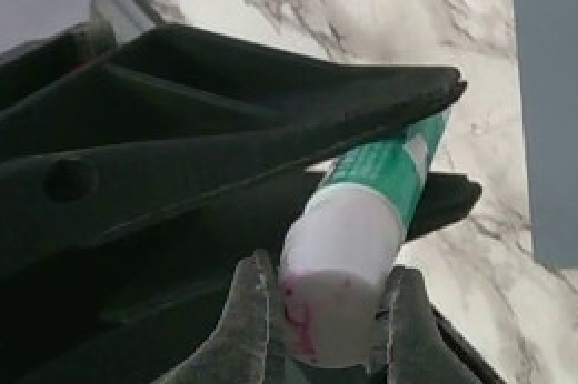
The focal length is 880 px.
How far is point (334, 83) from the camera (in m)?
0.194
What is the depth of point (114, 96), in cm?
19.5
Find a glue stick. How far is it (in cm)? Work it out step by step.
Pixel: (347, 236)
Endpoints: (302, 215), (399, 246)
Span in pixels = √((399 - 302)² + (246 - 215)²) = 102 px
True span ≈ 1.8 cm
Depth = focal length · true span / span in pixels = 880 · 1.8 / 102 = 15.5 cm
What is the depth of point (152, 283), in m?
0.177
